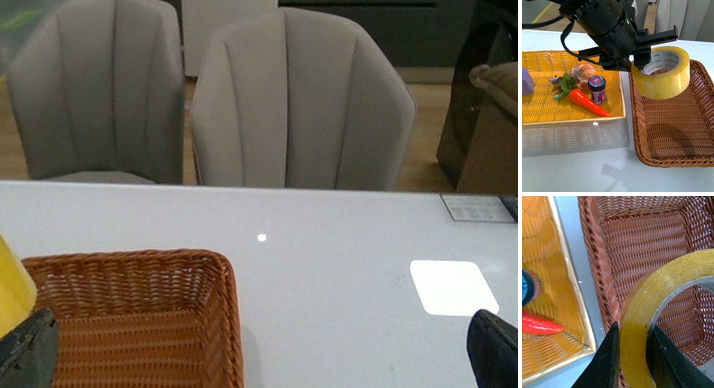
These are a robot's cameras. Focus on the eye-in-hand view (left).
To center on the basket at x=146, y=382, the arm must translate left.
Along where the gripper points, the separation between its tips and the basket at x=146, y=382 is 9.9 in.
